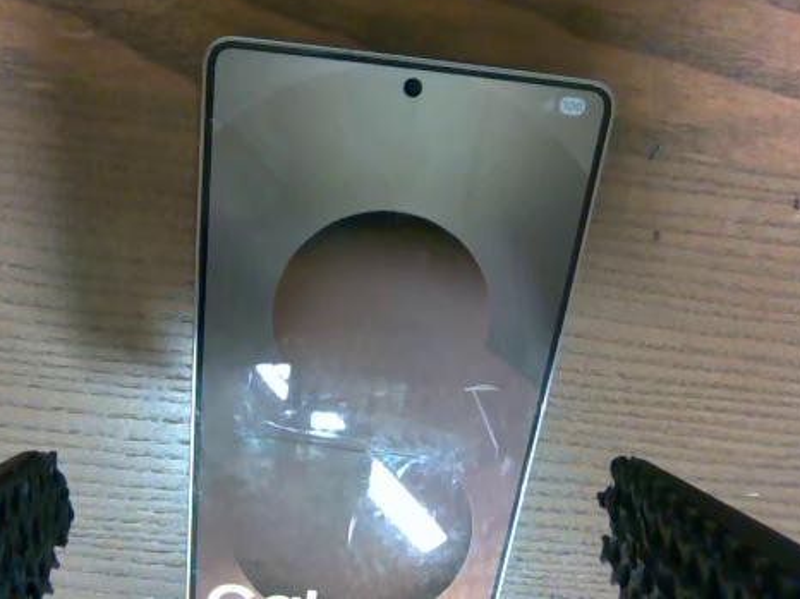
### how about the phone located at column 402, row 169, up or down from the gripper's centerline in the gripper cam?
up

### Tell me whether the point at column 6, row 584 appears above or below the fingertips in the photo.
below

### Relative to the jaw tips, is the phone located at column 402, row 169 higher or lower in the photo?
higher

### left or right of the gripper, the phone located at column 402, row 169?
right

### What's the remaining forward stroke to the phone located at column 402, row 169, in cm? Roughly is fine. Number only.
4

